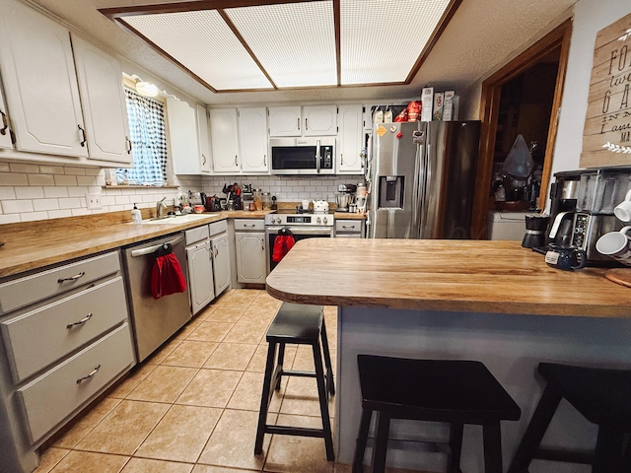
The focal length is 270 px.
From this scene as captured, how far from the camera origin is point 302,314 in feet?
4.38

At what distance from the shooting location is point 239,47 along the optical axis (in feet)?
6.31

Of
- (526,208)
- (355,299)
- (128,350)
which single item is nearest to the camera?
(355,299)

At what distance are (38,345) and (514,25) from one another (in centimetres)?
314

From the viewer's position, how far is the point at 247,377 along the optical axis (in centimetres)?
179

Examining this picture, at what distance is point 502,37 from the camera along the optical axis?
1866 mm

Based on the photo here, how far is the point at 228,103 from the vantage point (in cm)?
328

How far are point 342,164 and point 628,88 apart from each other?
2.31 meters

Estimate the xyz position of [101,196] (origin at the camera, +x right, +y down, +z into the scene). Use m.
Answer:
(-1.76, -0.33, 2.23)

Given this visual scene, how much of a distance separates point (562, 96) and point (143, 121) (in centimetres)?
349

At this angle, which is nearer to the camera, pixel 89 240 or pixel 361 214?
pixel 89 240

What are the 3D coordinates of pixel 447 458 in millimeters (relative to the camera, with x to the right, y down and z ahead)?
(552, 932, 1143)

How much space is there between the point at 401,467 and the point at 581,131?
77.6 inches

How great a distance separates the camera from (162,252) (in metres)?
1.97

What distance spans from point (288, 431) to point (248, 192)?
285 centimetres

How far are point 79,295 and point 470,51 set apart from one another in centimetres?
299

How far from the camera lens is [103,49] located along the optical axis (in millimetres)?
1914

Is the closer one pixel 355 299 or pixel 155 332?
pixel 355 299

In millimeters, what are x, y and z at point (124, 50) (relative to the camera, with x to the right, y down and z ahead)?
(-1415, -1379, 2021)

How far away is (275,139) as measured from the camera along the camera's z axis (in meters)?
3.24

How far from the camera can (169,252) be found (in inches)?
79.6

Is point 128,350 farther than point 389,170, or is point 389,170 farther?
point 389,170

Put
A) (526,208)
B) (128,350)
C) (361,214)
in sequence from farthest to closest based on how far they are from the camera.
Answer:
(361,214) > (526,208) > (128,350)
